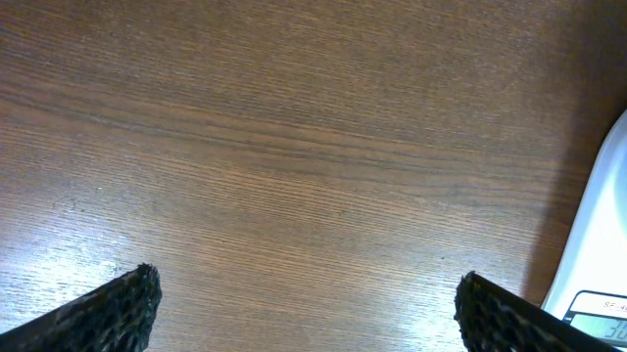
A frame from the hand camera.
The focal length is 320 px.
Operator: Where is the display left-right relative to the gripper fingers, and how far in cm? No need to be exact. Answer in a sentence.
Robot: The left-right offset of the display with respect to the end effector is 20 cm right.
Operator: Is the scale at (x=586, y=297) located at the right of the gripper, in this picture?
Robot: yes
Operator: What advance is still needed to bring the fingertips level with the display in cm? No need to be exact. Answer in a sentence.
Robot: To be level with the display, the gripper must still advance 8 cm.
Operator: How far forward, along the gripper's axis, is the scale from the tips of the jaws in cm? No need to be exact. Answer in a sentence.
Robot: In the gripper's forward direction, the gap from the tips to the scale measures 8 cm.
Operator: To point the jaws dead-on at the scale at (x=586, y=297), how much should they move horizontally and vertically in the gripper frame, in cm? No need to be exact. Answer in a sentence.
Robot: To center the scale at (x=586, y=297) on the tool axis, the gripper moves 18 cm right and 9 cm down.
